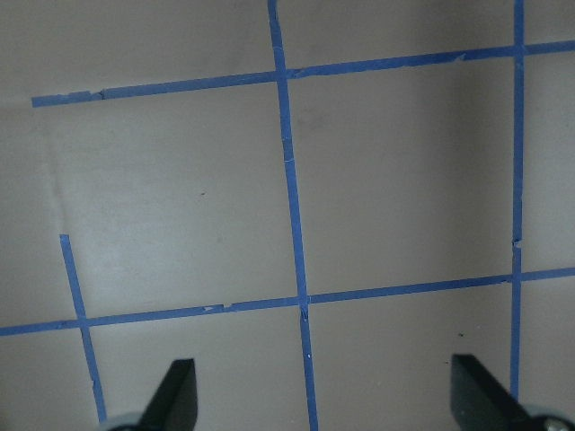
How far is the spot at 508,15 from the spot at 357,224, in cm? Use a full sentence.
The Euclidean distance from the spot at 508,15 to the spot at 357,224 measures 25.3 cm.
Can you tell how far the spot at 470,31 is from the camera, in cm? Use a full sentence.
The spot at 470,31 lies at roughly 40.9 cm from the camera.
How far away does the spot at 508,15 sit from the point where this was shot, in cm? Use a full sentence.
Seen from the camera, the spot at 508,15 lies at a depth of 40.6 cm.
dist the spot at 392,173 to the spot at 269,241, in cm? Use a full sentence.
The spot at 269,241 lies at a distance from the spot at 392,173 of about 14.8 cm.
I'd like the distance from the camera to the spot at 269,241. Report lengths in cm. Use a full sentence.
The scene depth at the spot at 269,241 is 45.1 cm.
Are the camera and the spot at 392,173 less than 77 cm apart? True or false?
true
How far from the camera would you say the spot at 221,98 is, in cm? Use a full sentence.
The spot at 221,98 lies at roughly 41.9 cm from the camera.
